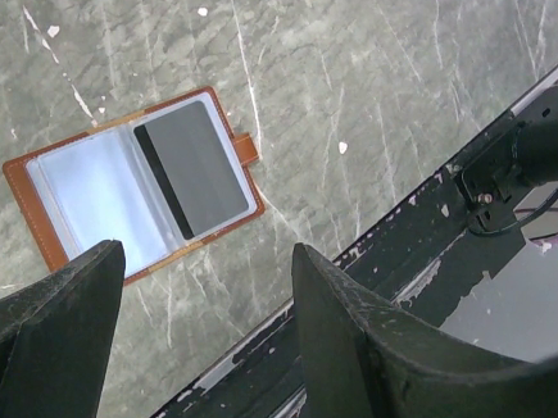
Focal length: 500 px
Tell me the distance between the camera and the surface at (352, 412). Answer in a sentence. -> Along the camera's viewing axis, the surface at (352, 412) is 3.5in out.
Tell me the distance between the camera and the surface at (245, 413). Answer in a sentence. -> Along the camera's viewing axis, the surface at (245, 413) is 14.7in out.
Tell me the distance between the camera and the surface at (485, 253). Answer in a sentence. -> Along the camera's viewing axis, the surface at (485, 253) is 20.1in out.
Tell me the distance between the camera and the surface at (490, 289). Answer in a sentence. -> Along the camera's viewing axis, the surface at (490, 289) is 20.3in out.
